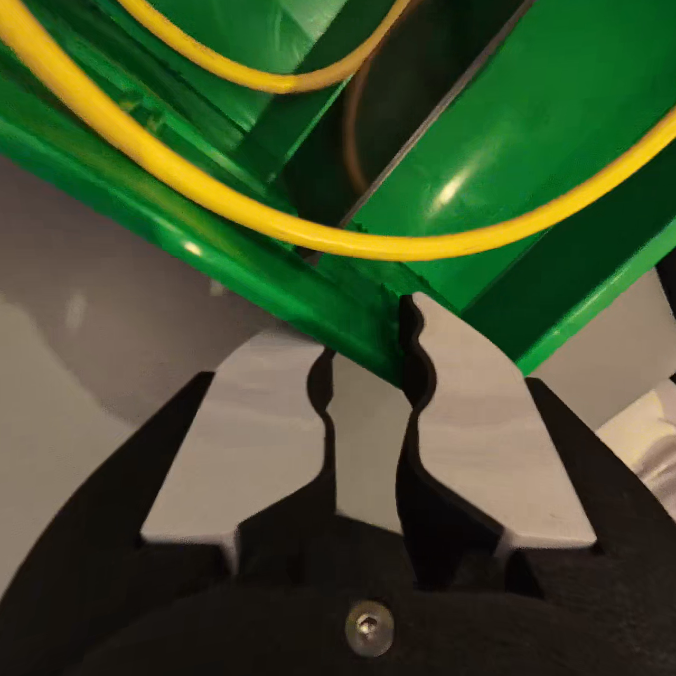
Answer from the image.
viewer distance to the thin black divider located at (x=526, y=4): 93 mm
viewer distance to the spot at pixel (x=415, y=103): 111 mm
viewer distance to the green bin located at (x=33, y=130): 69 mm
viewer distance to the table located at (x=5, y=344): 195 mm
